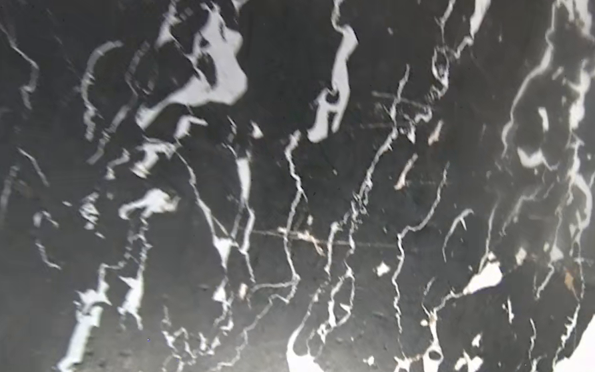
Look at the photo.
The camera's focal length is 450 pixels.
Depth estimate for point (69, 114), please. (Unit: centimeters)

Roughly 20.3 cm

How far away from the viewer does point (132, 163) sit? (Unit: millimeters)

Roughly 206 mm

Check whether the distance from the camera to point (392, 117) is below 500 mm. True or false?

True

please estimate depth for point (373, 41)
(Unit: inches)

Roughly 8.3 in

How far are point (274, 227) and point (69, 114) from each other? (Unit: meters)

Roughly 0.096 m

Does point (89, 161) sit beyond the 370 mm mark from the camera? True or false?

False

